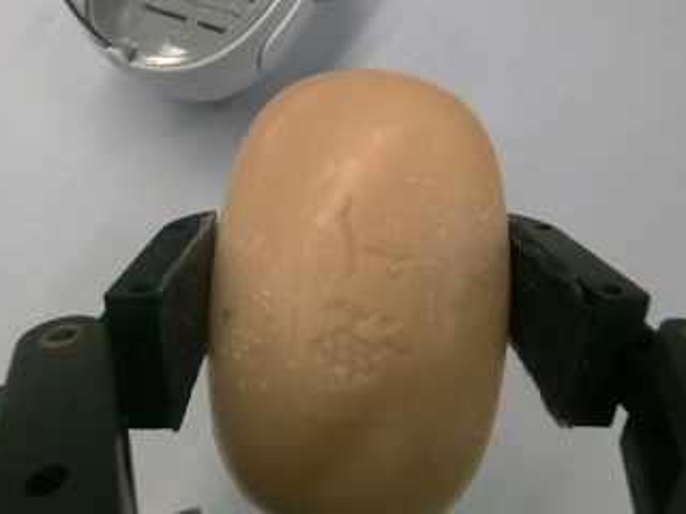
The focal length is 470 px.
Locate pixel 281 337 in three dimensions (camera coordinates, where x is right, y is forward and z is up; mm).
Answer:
(-10, 75, -13)

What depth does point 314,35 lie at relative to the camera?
0.705 feet

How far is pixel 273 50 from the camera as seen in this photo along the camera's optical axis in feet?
0.571

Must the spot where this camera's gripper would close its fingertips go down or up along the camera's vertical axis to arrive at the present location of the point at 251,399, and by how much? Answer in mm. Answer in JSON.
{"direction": "down", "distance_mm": 28}

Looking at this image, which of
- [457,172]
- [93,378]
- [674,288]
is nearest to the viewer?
[93,378]

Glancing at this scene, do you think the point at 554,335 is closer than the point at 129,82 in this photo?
Yes

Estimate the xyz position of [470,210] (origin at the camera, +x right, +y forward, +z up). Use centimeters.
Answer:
(2.2, 8.1, 0.8)

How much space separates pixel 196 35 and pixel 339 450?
157 mm

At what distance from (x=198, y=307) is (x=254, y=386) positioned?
0.019 m

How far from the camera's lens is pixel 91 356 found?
64 millimetres

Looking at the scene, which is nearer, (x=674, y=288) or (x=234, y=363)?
(x=234, y=363)

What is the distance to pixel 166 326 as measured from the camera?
0.071m

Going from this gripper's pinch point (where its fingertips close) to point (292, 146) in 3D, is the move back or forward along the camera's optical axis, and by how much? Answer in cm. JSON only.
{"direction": "back", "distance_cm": 2.5}

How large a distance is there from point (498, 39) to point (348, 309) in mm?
189

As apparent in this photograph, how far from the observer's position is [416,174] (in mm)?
79

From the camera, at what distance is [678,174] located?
200 mm

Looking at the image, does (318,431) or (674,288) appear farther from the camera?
(674,288)

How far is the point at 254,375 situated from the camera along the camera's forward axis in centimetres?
7.6

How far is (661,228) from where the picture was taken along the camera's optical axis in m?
0.196

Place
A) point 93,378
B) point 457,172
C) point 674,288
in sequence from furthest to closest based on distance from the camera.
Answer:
point 674,288 → point 457,172 → point 93,378

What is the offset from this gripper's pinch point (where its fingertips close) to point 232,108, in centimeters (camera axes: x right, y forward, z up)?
(-5.1, 10.0, 6.2)

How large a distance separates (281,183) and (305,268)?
1.6cm

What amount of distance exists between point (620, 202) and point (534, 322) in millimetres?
143

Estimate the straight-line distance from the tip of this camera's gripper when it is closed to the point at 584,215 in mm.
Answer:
134

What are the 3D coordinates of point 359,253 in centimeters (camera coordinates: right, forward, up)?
(0.2, 7.5, 0.1)

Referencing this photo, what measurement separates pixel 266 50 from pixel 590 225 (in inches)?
5.82

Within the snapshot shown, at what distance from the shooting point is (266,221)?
0.079 m
